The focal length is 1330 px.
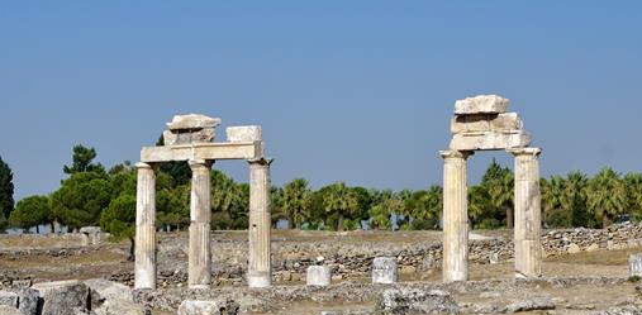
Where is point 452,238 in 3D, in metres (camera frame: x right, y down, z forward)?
(4.05, 2.49, 40.83)

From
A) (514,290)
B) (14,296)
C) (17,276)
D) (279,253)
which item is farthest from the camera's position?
(279,253)

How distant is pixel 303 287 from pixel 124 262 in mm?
27075

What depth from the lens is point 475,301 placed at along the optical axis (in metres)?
33.9

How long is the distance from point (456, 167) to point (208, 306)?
14.6 m

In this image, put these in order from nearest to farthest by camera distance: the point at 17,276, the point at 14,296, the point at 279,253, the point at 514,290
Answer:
the point at 14,296
the point at 514,290
the point at 17,276
the point at 279,253

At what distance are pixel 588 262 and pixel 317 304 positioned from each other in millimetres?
22536

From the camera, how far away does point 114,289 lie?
30.9m

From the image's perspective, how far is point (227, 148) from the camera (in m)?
40.5

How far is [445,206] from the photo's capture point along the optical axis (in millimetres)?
41660

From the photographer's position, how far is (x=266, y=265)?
40.8 metres

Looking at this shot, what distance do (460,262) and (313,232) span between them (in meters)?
38.4

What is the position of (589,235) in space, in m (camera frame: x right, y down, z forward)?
(12.30, 3.60, 60.93)

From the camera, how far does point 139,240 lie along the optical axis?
42.3 m

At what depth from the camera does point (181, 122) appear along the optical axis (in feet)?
135

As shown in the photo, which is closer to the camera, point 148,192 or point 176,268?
point 148,192

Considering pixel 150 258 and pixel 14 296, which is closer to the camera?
pixel 14 296

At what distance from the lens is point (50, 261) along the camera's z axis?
64979mm

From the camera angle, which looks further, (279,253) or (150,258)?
(279,253)

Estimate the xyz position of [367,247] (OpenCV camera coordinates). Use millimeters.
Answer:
(2368, 4545, 67021)

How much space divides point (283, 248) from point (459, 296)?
3375cm

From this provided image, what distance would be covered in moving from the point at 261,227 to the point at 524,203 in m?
8.07

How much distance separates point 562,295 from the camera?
35367 millimetres
